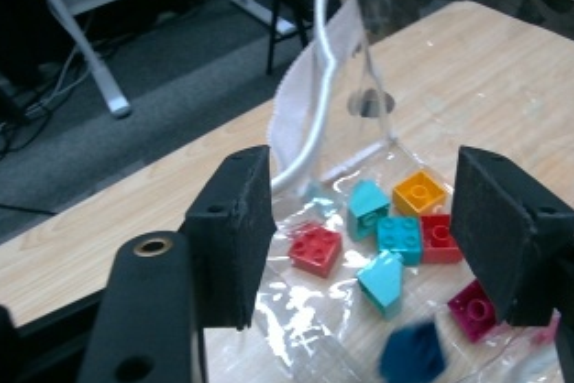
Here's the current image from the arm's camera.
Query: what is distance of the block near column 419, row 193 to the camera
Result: around 33 cm
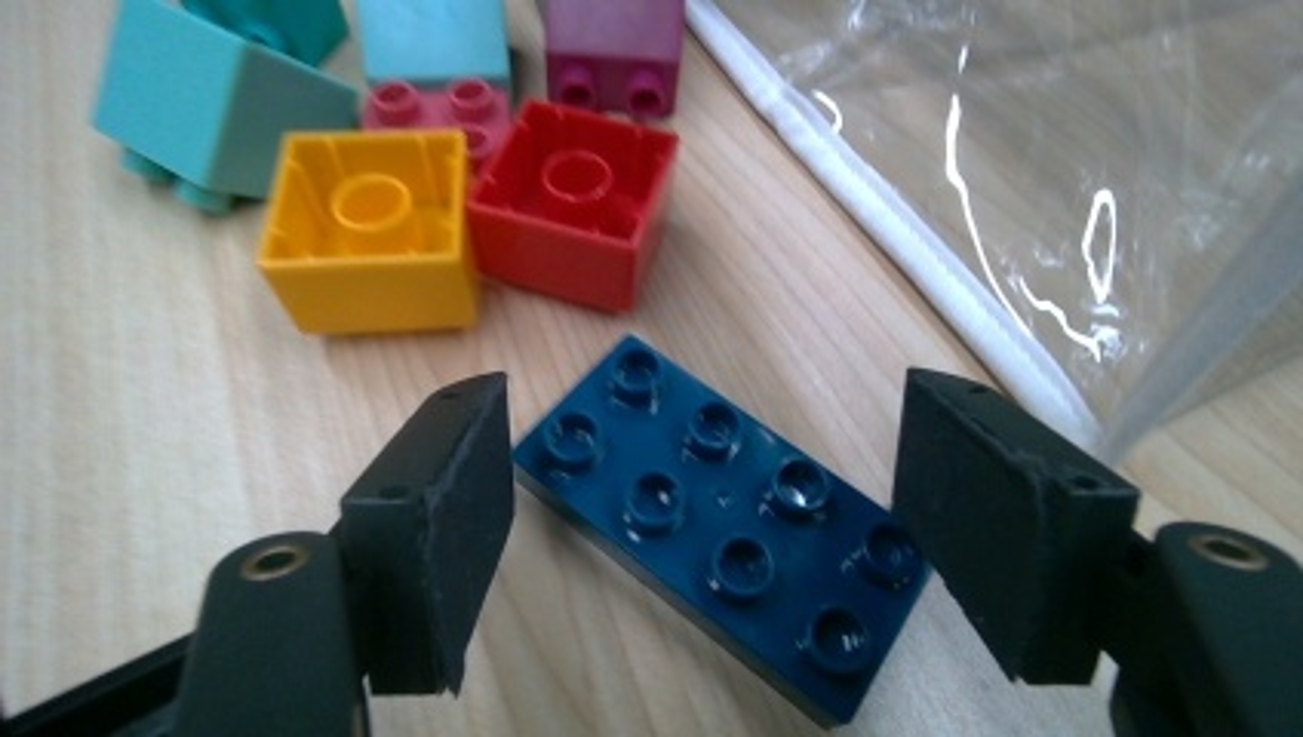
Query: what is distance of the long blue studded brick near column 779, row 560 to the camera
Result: around 10 cm
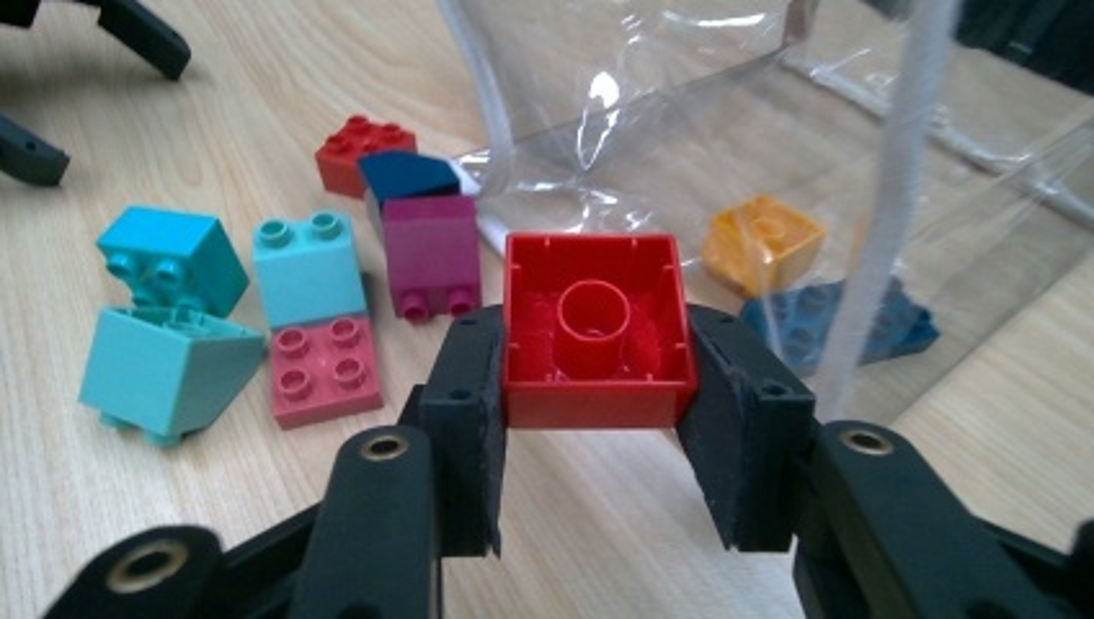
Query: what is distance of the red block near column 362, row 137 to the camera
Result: around 24 cm
